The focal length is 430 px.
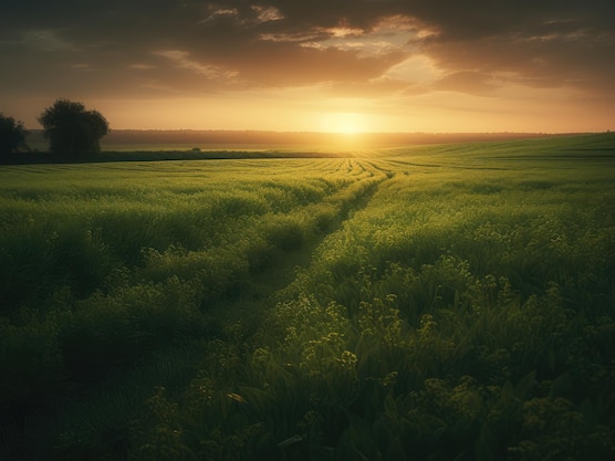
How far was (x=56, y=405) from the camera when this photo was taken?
4657mm

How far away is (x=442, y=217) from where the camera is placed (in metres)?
10.4

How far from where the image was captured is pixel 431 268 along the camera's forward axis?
5.59 m

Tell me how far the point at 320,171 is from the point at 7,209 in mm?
29292

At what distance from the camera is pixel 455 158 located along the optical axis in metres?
64.3

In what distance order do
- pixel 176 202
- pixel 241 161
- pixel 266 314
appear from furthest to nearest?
pixel 241 161
pixel 176 202
pixel 266 314

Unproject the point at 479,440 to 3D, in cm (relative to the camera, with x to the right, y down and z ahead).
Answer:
(94, 115, 230)

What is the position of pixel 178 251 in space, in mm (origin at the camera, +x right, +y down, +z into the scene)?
(-2750, 450, 9209)

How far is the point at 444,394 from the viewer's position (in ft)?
8.88

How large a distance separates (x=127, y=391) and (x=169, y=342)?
4.04ft

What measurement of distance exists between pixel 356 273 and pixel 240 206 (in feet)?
27.4

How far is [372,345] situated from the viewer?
365cm

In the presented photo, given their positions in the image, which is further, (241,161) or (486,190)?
(241,161)

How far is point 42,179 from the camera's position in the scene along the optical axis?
25.0m

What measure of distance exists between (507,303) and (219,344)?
333 cm

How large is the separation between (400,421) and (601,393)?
1.30 meters

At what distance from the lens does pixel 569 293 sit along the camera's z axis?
4365 millimetres

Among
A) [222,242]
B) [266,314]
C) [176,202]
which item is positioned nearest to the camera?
[266,314]

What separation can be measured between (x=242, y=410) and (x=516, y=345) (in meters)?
2.13

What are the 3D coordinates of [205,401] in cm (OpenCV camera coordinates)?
(-80, 135, 337)

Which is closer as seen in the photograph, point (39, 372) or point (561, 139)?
point (39, 372)

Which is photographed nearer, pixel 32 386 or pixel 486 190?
pixel 32 386

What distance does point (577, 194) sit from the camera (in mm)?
15457
